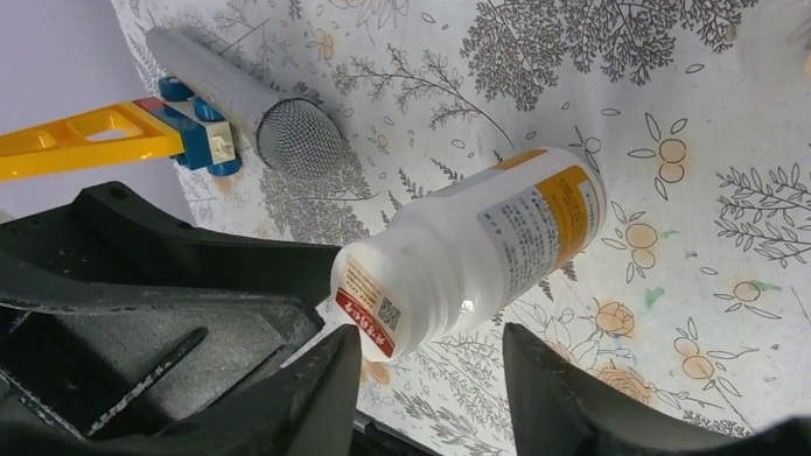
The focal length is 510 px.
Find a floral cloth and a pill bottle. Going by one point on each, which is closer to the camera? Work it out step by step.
Floral cloth: pixel (733, 306), depth ≈ 19.0 cm
Pill bottle: pixel (475, 239), depth ≈ 16.3 cm
Depths: 16.3 < 19.0
Closer to the camera: pill bottle
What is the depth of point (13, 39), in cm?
51.4
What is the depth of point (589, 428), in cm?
7.4
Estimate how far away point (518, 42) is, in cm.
20.8
